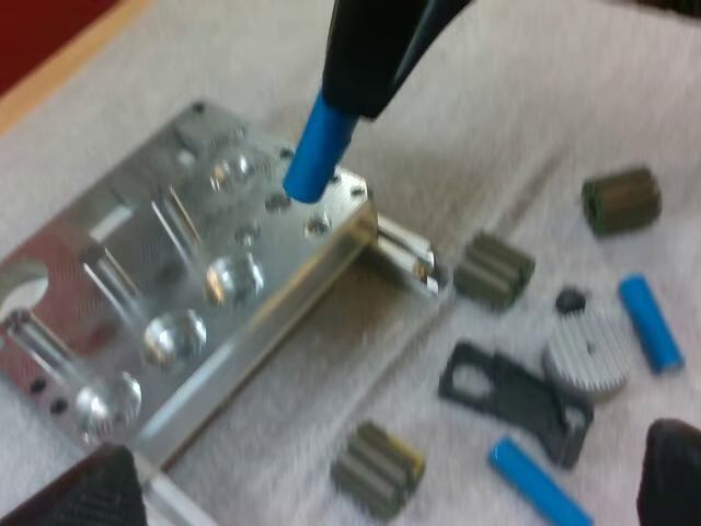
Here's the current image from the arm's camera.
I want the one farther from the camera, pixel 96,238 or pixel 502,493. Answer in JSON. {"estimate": "pixel 96,238"}
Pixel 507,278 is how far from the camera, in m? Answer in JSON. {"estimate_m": 0.41}
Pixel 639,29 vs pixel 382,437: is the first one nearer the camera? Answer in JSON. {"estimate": false}
